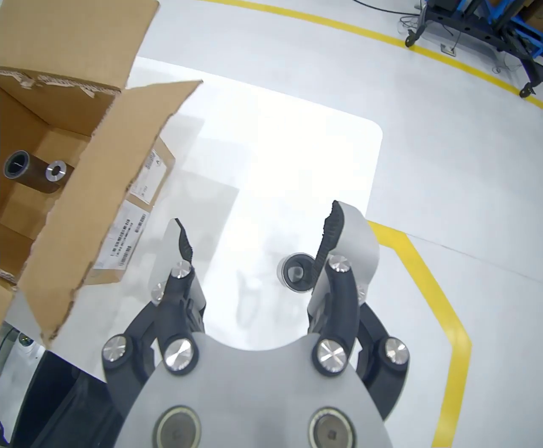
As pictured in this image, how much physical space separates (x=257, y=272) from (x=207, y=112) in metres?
0.329

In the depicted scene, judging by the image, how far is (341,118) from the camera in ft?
1.325

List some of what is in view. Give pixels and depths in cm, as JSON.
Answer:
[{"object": "small metal cylinder", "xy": [292, 274], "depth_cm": 26.8}]

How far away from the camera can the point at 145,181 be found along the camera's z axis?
31.4cm

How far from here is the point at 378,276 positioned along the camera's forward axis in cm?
89.4

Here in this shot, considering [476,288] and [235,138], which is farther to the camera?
[476,288]

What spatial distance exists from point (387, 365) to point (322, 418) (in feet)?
0.102

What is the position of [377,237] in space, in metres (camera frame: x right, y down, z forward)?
(0.548, 0.104, 0.945)

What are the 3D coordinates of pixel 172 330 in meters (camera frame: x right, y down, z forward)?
(-0.029, 0.036, 0.063)

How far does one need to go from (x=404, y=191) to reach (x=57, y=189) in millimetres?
1294

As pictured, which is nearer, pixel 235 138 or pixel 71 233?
pixel 71 233

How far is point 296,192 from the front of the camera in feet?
1.189

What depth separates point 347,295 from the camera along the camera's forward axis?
72mm

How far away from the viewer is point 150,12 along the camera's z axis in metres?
0.221

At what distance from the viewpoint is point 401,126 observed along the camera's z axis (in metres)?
1.123

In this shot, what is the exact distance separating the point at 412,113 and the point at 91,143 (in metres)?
1.547

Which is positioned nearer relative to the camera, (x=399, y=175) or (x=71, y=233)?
(x=71, y=233)

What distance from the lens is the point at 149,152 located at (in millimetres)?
147
